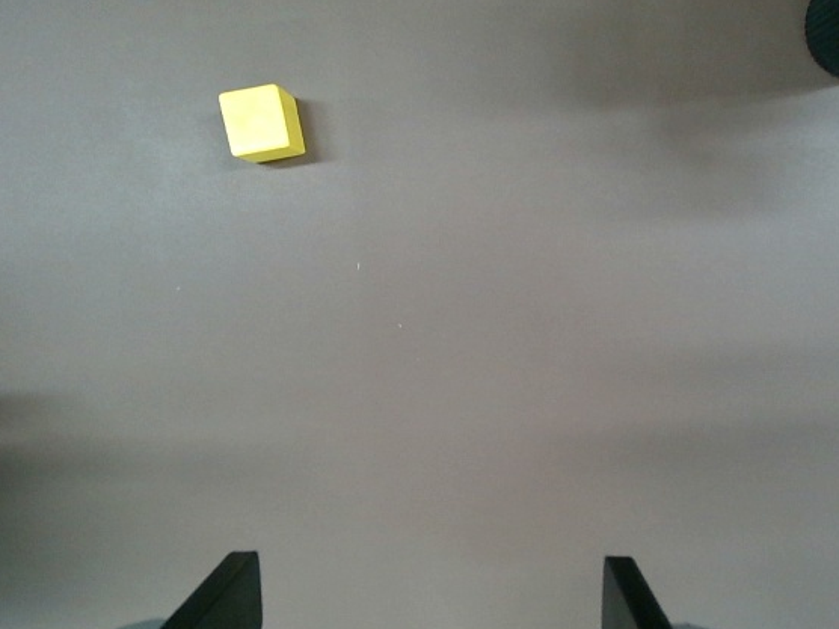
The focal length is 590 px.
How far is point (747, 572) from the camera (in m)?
0.61
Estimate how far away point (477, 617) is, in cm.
62.2
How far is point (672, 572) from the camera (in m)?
0.61
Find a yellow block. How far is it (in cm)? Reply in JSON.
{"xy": [263, 122], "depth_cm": 46.9}
